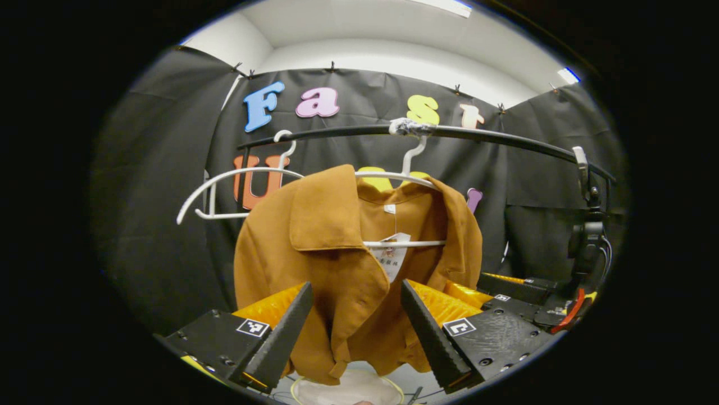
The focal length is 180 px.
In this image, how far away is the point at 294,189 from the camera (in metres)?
0.159

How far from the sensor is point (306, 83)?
2.199 ft

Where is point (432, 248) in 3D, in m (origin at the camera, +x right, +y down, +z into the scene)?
(0.087, 0.060, 0.212)

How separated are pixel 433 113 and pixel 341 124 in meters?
0.424

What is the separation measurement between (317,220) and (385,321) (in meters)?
0.180

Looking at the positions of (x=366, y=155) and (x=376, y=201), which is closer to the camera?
(x=376, y=201)

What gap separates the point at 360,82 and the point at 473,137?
80.0 cm

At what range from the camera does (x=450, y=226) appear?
0.638ft

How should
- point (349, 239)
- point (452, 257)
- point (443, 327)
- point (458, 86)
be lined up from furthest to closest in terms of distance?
point (458, 86) > point (452, 257) > point (349, 239) > point (443, 327)

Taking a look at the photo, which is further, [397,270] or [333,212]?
[397,270]

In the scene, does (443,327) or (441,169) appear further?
(441,169)

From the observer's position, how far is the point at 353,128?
0.729ft

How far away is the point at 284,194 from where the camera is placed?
158 mm

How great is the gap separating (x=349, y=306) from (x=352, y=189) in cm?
12.2

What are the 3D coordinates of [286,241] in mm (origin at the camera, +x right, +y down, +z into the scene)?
(-68, 36, 148)

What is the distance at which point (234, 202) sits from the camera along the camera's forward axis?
656 millimetres

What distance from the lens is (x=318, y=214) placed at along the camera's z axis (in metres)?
0.151

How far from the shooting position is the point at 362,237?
0.199 m

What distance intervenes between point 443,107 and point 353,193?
0.839 m

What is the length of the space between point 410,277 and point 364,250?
0.103 m

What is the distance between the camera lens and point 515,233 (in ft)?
2.012

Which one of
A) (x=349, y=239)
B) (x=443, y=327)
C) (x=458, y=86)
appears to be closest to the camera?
(x=443, y=327)

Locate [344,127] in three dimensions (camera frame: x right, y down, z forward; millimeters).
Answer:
(-26, -121, 227)
